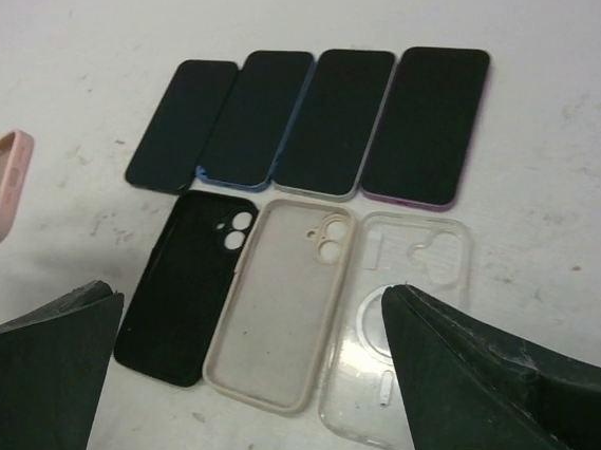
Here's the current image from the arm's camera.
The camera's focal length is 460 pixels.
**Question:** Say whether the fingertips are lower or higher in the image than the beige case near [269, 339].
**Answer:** Higher

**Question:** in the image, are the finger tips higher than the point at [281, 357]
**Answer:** Yes

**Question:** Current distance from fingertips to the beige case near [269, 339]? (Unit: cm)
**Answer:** 18.1 centimeters

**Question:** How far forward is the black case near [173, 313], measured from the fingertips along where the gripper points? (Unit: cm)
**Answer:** 9.7 centimeters

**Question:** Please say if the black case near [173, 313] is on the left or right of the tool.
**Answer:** Left

